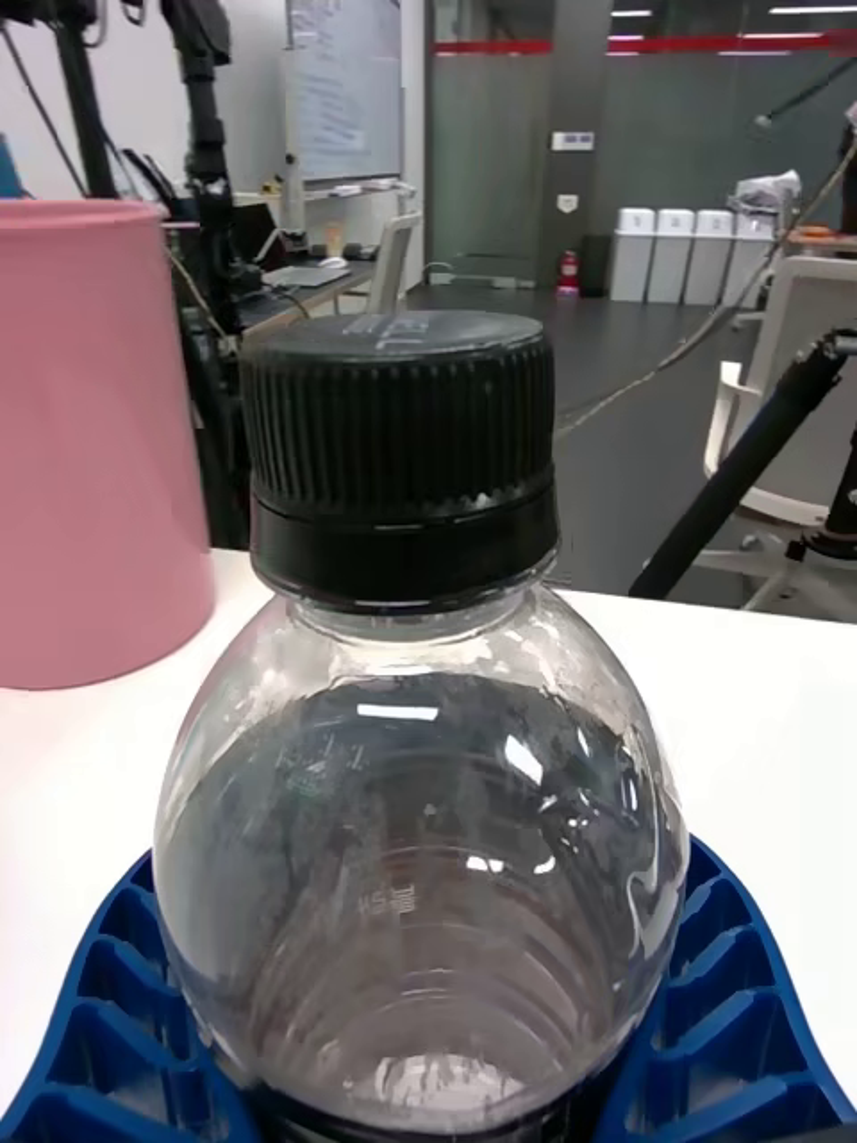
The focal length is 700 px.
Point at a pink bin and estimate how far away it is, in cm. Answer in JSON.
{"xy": [102, 522], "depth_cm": 33.4}
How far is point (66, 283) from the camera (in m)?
0.281
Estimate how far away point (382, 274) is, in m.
2.081
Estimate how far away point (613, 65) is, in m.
5.306
